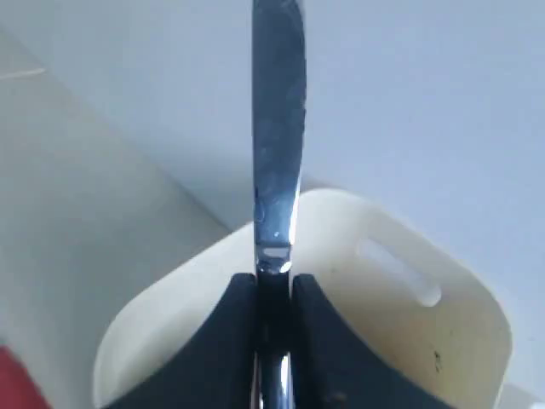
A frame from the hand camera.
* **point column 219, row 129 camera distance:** 16.6 inches
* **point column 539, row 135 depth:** 9.9 inches
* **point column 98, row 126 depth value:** 21.7 inches
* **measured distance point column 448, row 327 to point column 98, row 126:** 18.4 inches
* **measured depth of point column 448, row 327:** 12.6 inches
